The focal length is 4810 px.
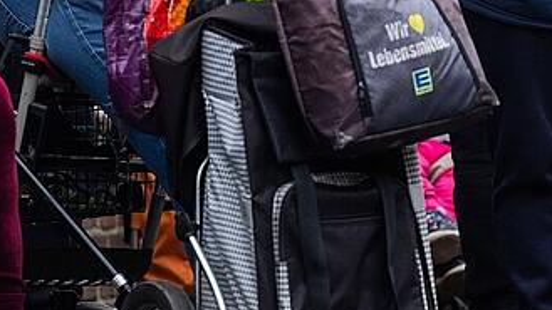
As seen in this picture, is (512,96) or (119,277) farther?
(512,96)

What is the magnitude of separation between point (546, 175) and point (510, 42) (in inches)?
17.0

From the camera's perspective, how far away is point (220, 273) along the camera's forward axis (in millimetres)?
11516

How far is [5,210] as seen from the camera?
1166 cm

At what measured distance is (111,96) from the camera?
12.3m

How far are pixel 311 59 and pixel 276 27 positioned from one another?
268 mm

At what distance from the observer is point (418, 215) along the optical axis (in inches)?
464

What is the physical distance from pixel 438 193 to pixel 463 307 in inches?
42.3

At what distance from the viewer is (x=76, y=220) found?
43.3 feet

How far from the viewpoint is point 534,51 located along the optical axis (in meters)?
14.6

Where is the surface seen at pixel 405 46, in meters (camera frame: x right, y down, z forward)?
(0.30, -0.26, 11.27)

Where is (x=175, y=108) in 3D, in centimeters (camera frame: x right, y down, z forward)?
(-24, -11, 1156)

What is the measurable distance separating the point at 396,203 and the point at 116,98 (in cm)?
89

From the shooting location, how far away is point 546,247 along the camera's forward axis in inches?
582

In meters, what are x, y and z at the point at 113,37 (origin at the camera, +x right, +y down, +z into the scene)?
(-0.42, -0.30, 12.29)

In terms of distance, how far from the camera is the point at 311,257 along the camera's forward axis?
11.4m

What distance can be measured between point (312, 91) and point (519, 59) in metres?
3.49

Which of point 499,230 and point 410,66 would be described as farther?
point 499,230

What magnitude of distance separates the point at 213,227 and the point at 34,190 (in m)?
1.39

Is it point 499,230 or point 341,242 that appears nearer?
point 341,242

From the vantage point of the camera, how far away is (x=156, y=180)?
523 inches
